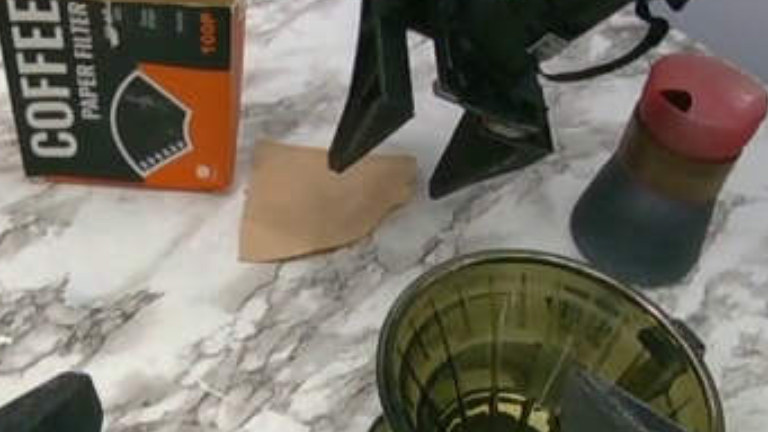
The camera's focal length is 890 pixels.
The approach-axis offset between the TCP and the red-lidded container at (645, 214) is 31 cm.
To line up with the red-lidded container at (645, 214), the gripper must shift right.
